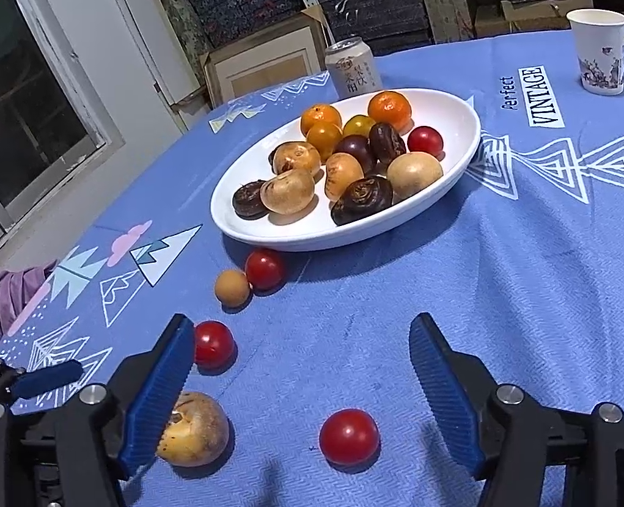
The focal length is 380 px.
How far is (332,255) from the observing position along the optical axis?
283mm

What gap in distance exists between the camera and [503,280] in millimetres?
201

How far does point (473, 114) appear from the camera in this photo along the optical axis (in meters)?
0.291

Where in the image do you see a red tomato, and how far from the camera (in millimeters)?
(349, 437), 154 millimeters

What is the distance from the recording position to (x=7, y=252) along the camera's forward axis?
1.026m

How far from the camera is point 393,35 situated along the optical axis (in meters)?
1.260

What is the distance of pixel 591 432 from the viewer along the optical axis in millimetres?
58

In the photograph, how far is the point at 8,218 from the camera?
1.058 m

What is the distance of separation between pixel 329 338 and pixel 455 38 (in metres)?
1.378

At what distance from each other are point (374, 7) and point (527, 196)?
1.315 m

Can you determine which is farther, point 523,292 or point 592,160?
point 592,160

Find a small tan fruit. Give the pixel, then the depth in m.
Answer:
(231, 287), 0.273 m

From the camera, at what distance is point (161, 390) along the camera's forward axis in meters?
0.083

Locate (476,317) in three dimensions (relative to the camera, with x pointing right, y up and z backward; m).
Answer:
(0.092, -0.037, -0.196)

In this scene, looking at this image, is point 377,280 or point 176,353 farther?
point 377,280

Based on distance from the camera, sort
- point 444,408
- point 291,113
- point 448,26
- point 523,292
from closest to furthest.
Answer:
point 444,408 → point 523,292 → point 291,113 → point 448,26

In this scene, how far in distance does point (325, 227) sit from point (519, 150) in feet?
0.611

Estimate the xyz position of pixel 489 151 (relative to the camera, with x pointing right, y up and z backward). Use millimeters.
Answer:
(152, 85, -288)

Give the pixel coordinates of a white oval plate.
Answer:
(467, 124)

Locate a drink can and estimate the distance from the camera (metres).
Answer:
(354, 67), 0.445 metres

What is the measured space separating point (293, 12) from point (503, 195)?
150.0 centimetres

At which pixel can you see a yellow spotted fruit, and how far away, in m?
(195,429), 0.174 m

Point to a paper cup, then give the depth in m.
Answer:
(599, 60), 0.265 m
